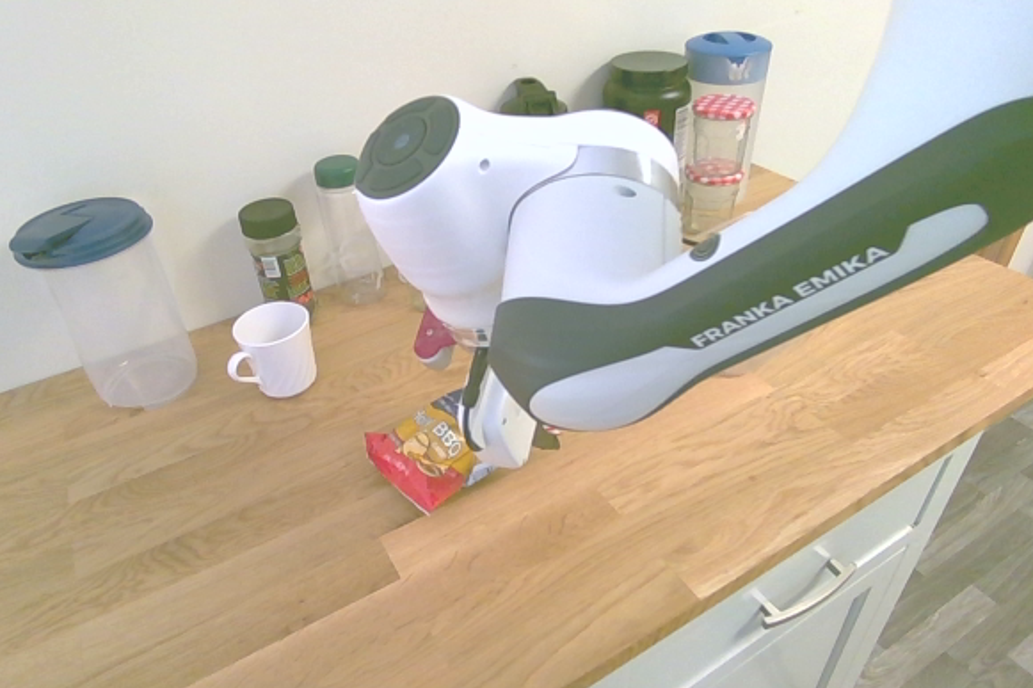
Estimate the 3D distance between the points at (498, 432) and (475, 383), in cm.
4.0
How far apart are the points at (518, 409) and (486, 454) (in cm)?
4.1
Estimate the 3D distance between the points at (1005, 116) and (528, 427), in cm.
36.6
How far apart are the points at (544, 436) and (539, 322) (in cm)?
28.0
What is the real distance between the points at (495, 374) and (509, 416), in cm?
3.2
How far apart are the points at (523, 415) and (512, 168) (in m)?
0.216
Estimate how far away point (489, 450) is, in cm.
50.9
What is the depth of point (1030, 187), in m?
0.233
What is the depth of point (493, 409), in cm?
48.3
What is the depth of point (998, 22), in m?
0.221
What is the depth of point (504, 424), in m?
0.489
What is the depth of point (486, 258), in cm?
40.2
